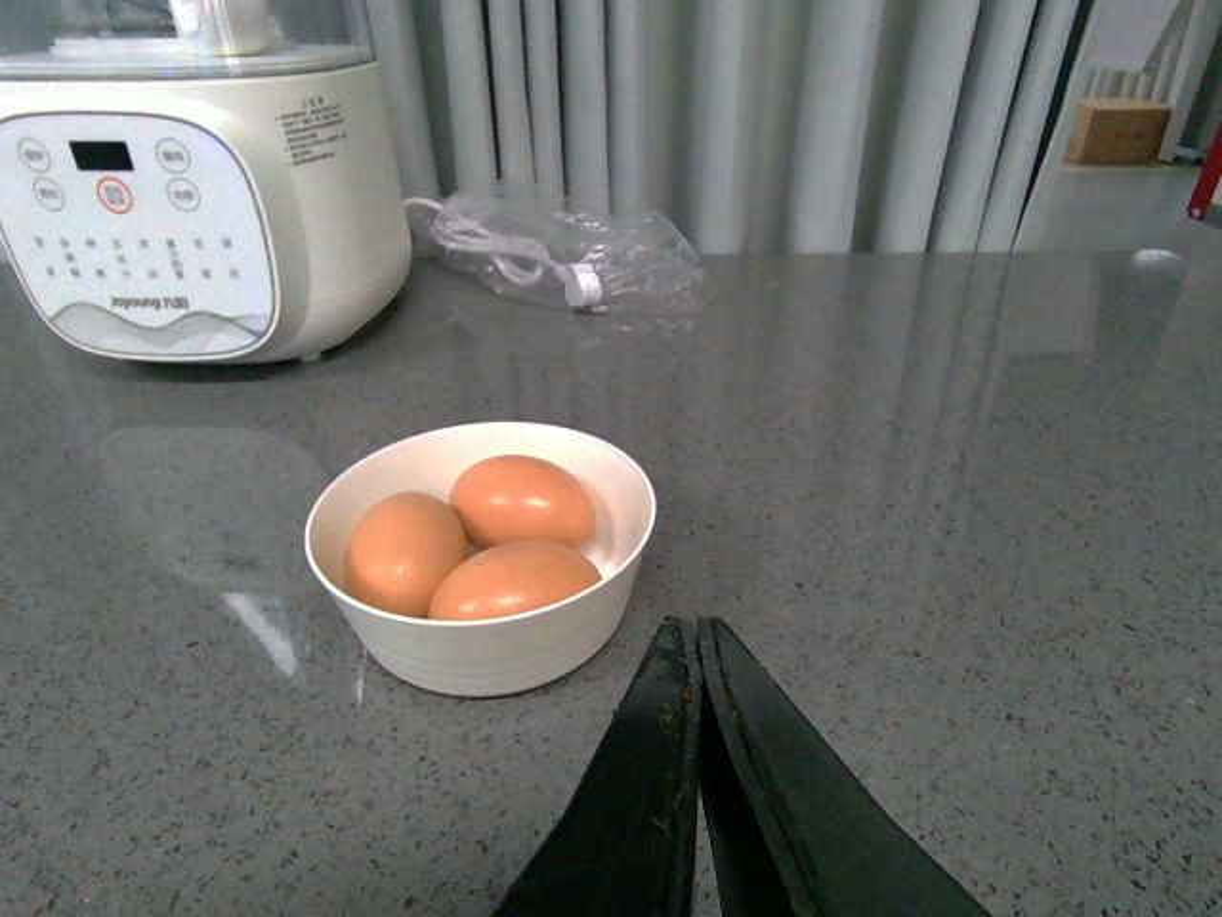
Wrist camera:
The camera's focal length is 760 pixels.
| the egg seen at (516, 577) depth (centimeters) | 23.6 |
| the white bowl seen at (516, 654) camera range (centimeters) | 23.0 |
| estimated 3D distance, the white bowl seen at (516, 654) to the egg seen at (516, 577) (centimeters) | 2.3 |
